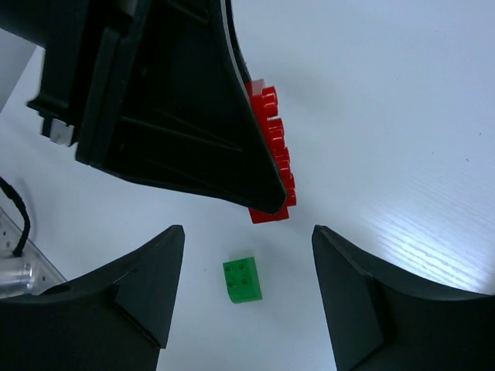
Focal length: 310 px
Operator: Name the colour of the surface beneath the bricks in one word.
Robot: White
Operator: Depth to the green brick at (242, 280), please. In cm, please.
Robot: It's roughly 32.6 cm from the lens.
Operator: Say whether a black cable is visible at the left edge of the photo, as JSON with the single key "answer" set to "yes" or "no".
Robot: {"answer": "yes"}
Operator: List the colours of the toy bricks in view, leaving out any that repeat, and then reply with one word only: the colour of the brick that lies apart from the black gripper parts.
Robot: Green
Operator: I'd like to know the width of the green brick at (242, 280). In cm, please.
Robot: About 3.5 cm.
